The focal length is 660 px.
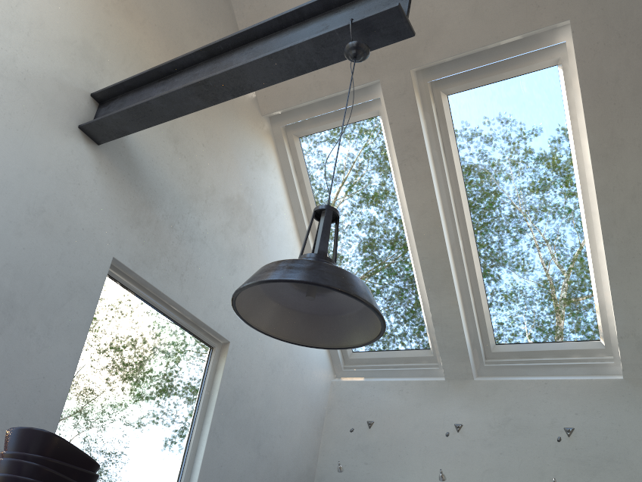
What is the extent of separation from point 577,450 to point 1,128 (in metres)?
3.32

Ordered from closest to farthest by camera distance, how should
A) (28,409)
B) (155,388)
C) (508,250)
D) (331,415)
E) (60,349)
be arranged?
(28,409)
(60,349)
(155,388)
(508,250)
(331,415)

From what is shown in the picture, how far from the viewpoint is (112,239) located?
10.1 ft

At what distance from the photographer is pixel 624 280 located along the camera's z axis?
12.2 feet

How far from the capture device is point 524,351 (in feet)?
13.8

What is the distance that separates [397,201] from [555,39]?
47.9 inches

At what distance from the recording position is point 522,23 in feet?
11.9

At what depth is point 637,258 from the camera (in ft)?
12.1

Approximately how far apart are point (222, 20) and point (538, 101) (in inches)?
73.4

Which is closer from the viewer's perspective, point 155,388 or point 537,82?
point 155,388

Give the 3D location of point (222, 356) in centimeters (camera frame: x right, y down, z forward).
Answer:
(-56, 66, 374)

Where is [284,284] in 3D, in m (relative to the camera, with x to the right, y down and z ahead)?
(-0.11, 0.13, 1.93)

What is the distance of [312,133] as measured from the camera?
4473 millimetres

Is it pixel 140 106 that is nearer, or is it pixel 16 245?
pixel 16 245

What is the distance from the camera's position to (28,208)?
2.70 meters

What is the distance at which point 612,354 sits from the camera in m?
3.99

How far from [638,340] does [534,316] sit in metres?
0.56

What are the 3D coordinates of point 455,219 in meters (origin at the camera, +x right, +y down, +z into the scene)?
(0.78, -0.12, 4.13)

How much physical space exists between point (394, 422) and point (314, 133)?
1.94 metres

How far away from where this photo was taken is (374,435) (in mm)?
4340

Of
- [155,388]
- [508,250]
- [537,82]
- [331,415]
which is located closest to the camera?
[155,388]

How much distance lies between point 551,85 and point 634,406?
5.72 ft

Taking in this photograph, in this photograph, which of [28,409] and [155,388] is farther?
[155,388]
